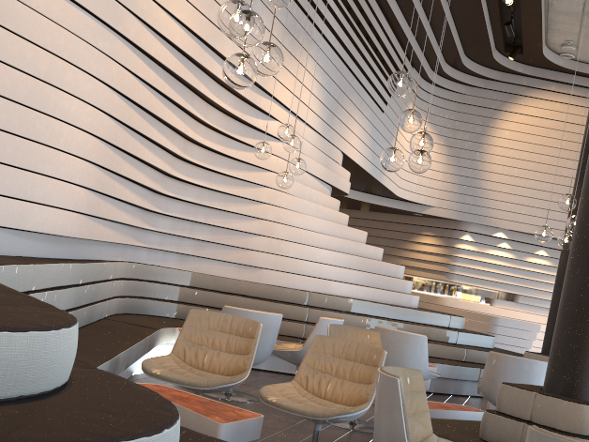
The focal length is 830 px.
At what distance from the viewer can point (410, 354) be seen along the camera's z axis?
7.54 m

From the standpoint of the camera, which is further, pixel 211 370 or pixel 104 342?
pixel 104 342

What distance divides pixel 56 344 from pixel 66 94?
141 inches

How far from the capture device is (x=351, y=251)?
10.5 meters

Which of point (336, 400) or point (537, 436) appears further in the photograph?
point (336, 400)

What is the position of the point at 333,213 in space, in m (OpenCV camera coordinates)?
(0.51, -0.09, 10.76)

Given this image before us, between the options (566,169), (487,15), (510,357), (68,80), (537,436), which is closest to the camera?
(537,436)

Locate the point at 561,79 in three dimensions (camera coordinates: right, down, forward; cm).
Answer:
(534, -282, 1668)

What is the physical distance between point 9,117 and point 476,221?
43.0 ft

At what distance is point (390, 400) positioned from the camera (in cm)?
373

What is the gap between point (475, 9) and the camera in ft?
44.9

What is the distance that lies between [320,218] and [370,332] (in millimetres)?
3724

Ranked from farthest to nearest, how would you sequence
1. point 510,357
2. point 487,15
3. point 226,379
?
point 487,15 → point 510,357 → point 226,379

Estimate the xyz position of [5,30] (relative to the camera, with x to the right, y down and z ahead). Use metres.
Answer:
(-1.58, -1.03, 4.75)

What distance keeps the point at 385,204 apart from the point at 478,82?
122 inches

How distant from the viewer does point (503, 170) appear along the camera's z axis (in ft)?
55.4

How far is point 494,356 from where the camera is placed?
22.7ft

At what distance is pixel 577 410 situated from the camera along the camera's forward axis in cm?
440

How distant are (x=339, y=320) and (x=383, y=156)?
2.37 meters

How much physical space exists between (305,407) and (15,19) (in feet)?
8.92

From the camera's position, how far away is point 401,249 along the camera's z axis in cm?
1836

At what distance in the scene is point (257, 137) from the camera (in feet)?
29.5
